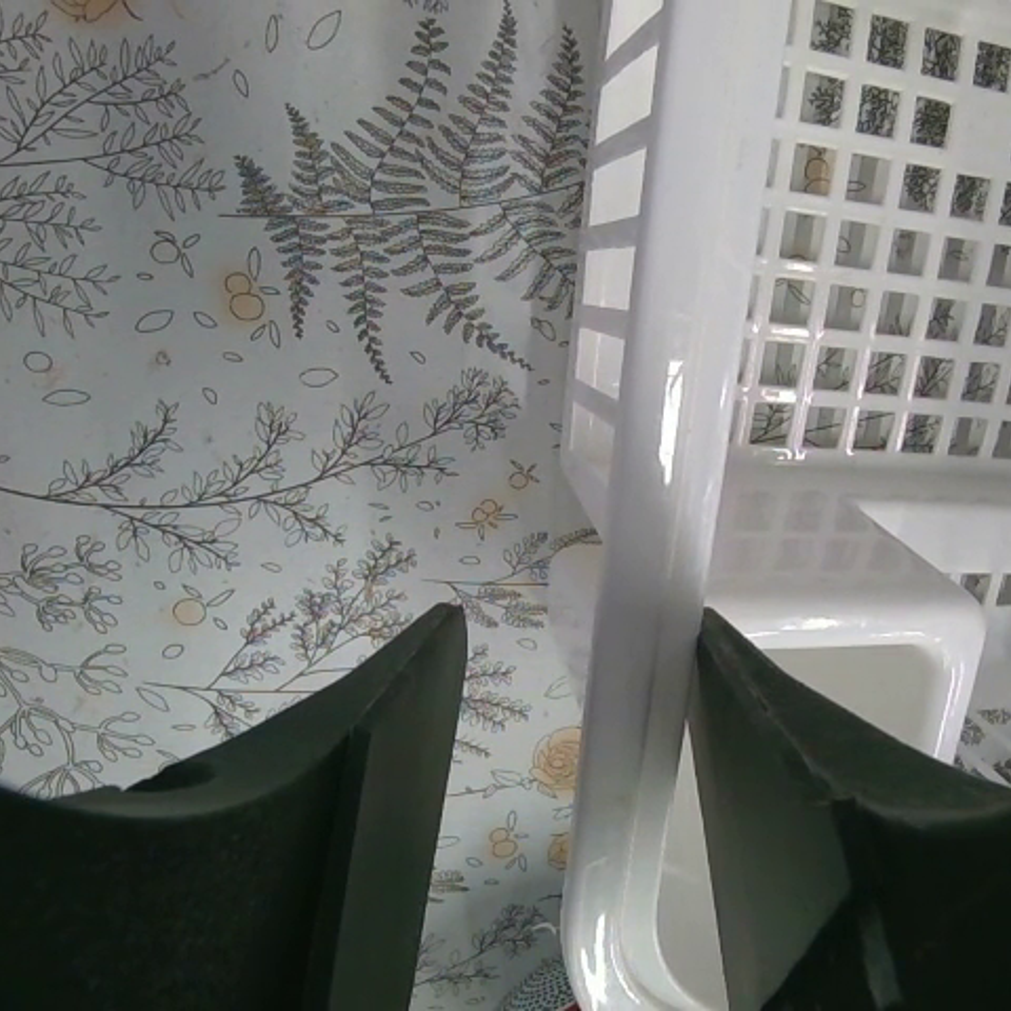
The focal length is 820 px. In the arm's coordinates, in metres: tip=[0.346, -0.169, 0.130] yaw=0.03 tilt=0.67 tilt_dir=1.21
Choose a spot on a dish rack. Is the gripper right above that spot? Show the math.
Dish rack: pixel (915, 264)
Spot straight below the gripper: (571, 620)
Error right in the image ≈ 0.149 m
Error up in the image ≈ 0.068 m
Image right, in the arm's axes = (cos(yaw), sin(yaw)) = (cos(0.03), sin(0.03)) = (1.000, 0.030)
Image up, in the arm's axes = (-sin(yaw), cos(yaw)) = (-0.030, 1.000)
Move = error right × image right + error up × image up = 0.149 × (1.000, 0.030) + 0.068 × (-0.030, 1.000) = (0.147, 0.072) m
Target = tip + move = (0.346, -0.169) + (0.147, 0.072) = (0.493, -0.097) m
Length of the move = √(0.147² + 0.072²) = 0.164 m
Lined up (within 0.02 m)? 0.164 ≥ 0.02, so no
